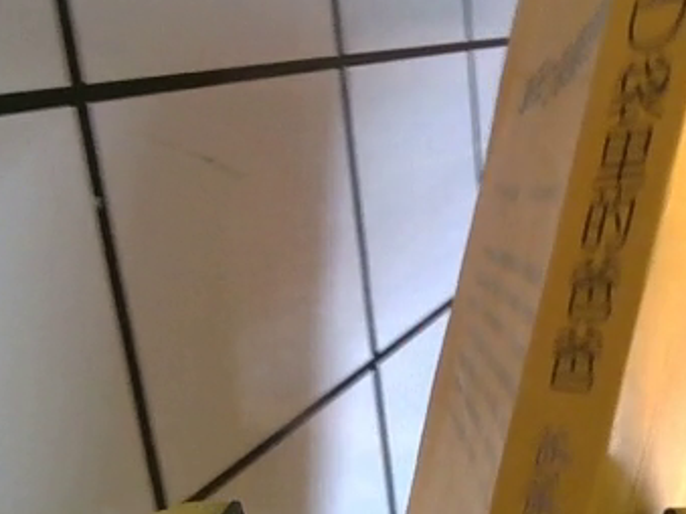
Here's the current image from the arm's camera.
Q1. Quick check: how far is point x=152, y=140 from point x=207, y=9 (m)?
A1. 0.037

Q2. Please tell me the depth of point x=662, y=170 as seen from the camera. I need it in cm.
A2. 8.1

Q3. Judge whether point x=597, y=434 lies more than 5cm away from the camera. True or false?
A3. True.

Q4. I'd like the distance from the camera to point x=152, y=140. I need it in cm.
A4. 18.6

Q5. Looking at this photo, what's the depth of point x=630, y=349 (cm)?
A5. 8.1

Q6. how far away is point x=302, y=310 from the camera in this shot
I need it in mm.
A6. 237

